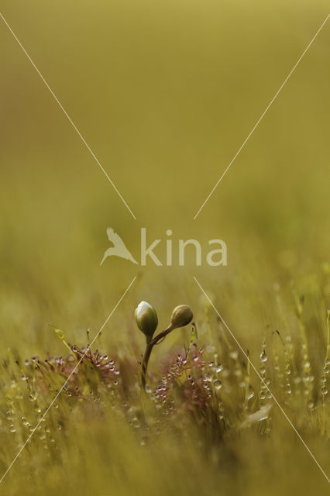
Guess how far the plant stem near x=150, y=350 is from the lens. -> 12 cm
Say how far the spot at x=314, y=310 is from the spot at x=154, y=425. -> 4 cm
checking depth order, the spot at x=154, y=425 or the spot at x=314, y=310 nearer the camera? -> the spot at x=154, y=425
In this picture, how far from the camera is the small plant near x=152, y=324? -> 12 cm
Looking at this photo, what's the depth of the spot at x=95, y=395? -> 12 cm
